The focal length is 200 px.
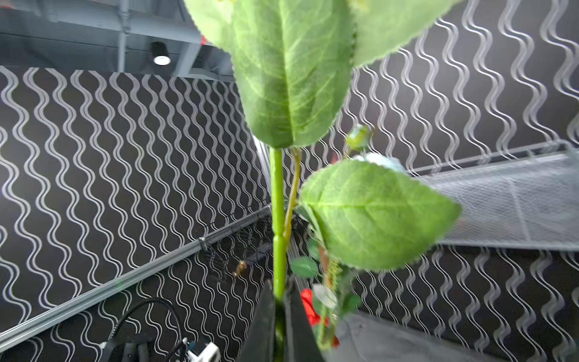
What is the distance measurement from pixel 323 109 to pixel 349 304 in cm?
24.7

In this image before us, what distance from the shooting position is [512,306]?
43.3 centimetres

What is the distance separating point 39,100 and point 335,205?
76.7 centimetres

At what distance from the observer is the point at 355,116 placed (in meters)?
0.600

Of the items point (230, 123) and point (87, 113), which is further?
point (230, 123)

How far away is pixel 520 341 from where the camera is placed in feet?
1.420

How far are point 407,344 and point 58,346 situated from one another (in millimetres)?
850

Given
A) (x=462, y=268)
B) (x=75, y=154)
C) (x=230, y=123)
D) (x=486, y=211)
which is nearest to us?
(x=486, y=211)

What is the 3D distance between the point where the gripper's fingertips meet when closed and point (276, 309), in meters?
0.014

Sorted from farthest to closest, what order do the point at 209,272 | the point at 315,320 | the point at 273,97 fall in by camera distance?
the point at 209,272 → the point at 315,320 → the point at 273,97

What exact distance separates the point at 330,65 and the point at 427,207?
51mm

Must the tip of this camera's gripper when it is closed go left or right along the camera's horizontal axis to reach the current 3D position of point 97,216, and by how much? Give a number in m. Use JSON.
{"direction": "left", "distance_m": 0.478}

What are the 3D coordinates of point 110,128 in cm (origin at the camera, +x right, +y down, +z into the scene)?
(-48.0, -12.6, 57.9)

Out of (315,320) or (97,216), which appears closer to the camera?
(315,320)

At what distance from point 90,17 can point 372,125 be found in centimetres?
233.1

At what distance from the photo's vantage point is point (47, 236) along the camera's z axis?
0.476 m

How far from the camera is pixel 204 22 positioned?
77mm

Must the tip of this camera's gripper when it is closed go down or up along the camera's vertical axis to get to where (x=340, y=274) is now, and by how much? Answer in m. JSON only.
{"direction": "down", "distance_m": 0.055}

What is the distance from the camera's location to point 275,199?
0.082 meters

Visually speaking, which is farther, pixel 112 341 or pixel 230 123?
pixel 230 123

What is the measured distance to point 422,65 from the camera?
459mm

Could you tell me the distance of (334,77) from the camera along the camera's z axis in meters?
0.063

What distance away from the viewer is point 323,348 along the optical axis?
0.240 m

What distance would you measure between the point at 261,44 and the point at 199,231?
71.7 centimetres

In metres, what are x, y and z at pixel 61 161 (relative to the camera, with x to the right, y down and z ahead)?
(-0.544, -0.033, 0.507)

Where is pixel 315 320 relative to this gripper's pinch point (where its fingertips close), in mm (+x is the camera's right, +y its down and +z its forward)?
(49, 130, 177)

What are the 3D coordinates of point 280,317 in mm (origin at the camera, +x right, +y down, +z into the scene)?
(1, 52, 79)
